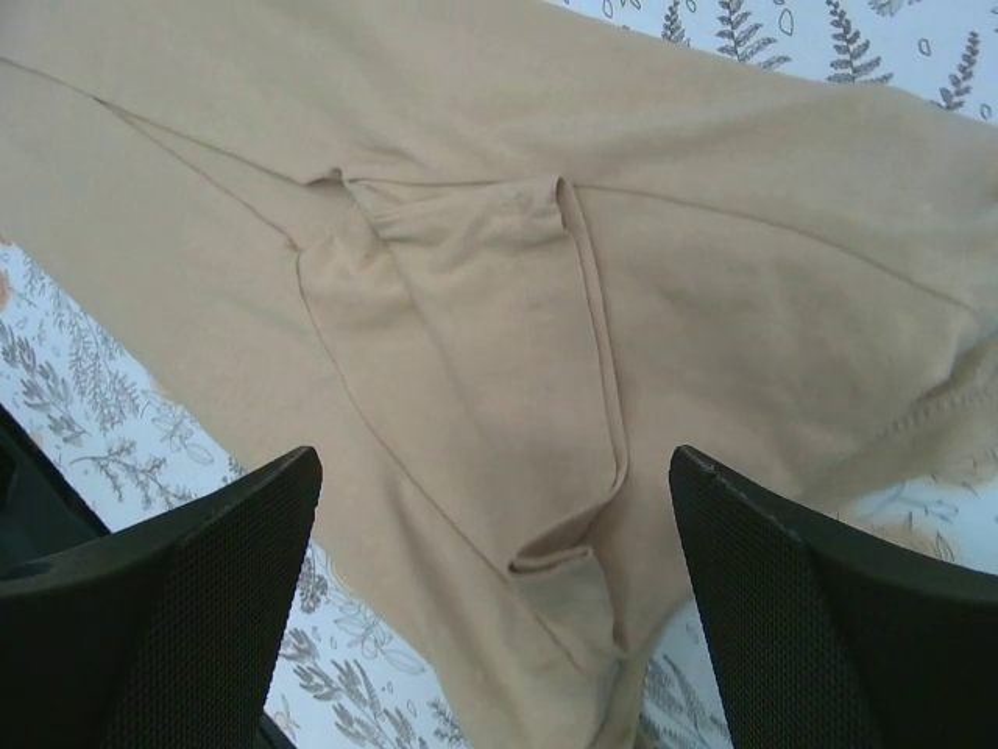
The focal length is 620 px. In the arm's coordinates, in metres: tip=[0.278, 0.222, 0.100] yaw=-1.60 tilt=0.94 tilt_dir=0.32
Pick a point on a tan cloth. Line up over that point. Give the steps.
Tan cloth: at (490, 250)
Where the gripper would land: (595, 431)
Offset right in the picture ≈ -0.042 m
Offset up in the picture ≈ 0.069 m
Picture right, in the arm's axes = (cos(yaw), sin(yaw)) = (cos(-1.60), sin(-1.60)) = (-0.029, -1.000)
Picture up, in the arm's axes = (-sin(yaw), cos(yaw)) = (1.000, -0.029)
Move = offset right × picture right + offset up × picture up = -0.042 × (-0.029, -1.000) + 0.069 × (1.000, -0.029) = (0.070, 0.040) m
Goal = tip + move = (0.278, 0.222) + (0.070, 0.040) = (0.348, 0.262) m
Length of the move = √(0.070² + 0.040²) = 0.081 m
Lined up before moving (within 0.02 m)? 0.081 ≥ 0.02, so no
